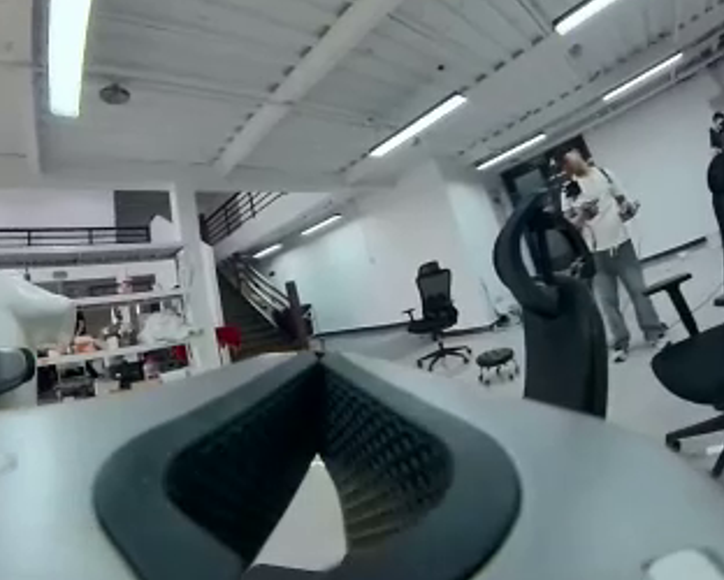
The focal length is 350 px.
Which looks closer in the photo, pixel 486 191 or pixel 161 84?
pixel 161 84

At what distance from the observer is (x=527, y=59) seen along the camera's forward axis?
9.523 feet

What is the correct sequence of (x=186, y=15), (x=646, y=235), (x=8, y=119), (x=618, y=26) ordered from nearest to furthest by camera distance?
(x=186, y=15), (x=8, y=119), (x=618, y=26), (x=646, y=235)

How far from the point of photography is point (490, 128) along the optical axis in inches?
181.83

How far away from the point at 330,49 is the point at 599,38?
3.077m

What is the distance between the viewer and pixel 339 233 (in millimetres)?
5471

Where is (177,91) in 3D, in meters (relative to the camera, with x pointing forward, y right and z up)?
(2.133, -1.414, 1.440)

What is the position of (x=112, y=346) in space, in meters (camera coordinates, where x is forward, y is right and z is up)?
(2.520, -1.967, -0.569)

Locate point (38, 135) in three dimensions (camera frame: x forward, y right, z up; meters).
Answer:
(1.938, -2.602, 1.048)

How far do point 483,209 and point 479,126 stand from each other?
1.271m

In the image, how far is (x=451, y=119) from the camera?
3.929 metres

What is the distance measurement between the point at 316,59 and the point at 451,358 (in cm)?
336.3

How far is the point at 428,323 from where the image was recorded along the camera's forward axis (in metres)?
4.085

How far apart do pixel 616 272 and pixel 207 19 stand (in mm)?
3405

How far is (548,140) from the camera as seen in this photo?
478.3 cm

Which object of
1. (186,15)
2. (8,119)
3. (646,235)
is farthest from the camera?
(646,235)

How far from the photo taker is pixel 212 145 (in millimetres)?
3139

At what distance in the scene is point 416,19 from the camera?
2.044m

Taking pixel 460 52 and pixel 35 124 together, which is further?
pixel 460 52

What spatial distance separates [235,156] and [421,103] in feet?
6.900

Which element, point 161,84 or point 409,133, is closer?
point 161,84

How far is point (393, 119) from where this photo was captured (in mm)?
3638

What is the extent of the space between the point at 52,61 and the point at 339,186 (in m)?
3.845
